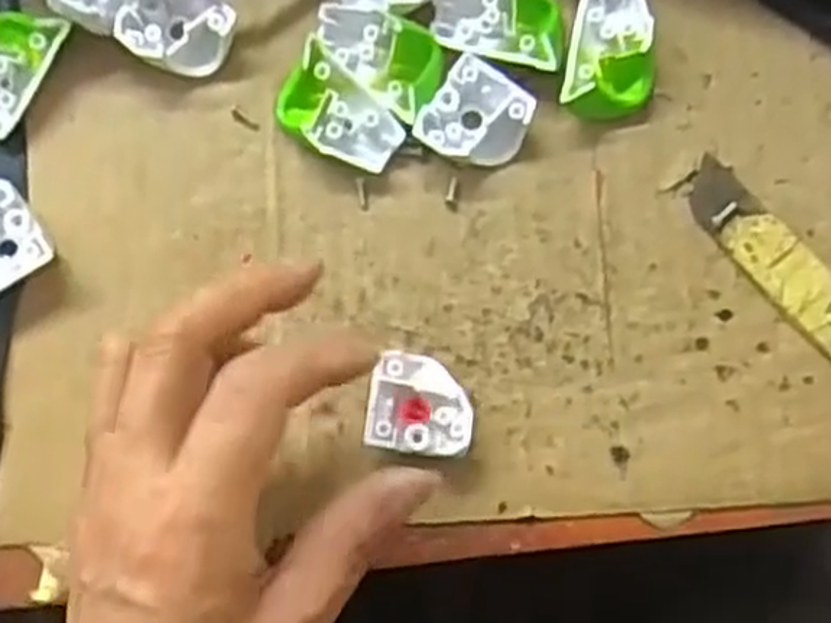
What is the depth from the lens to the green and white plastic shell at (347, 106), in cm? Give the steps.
Edges: (291, 71), (385, 167)
Physical size across the line of sight ≈ 4.4 cm
Size in pixels = √((385 − 291)² + (167 − 71)²) = 134 px
Focal length ≈ 1070 px
Distance = focal length × physical size / size in pixels = 1070 × 4.4 / 134 = 35.1 cm
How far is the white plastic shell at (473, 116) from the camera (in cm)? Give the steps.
Edges: (436, 91), (519, 150)
Physical size across the line of sight ≈ 3.3 cm
Size in pixels = √((519 − 436)² + (150 − 91)²) = 102 px
Distance = focal length × physical size / size in pixels = 1070 × 3.3 / 102 = 34.6 cm
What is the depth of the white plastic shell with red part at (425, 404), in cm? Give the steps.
Edges: (365, 412), (474, 412)
Physical size across the line of sight ≈ 3.4 cm
Size in pixels = 474 − 365 = 109 px
Distance = focal length × physical size / size in pixels = 1070 × 3.4 / 109 = 33.4 cm
